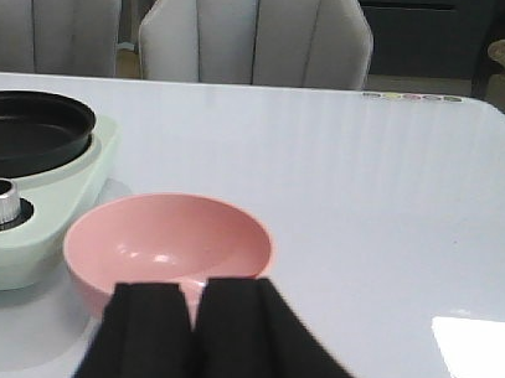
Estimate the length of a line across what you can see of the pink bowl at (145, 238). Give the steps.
True span ≈ 12.9 cm
Edges: (65, 258), (272, 250)
Span in the image = √((272 − 65)² + (258 − 250)²) = 207 px
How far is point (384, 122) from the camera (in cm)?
77.8
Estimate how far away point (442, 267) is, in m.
0.48
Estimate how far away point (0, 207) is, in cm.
39.6
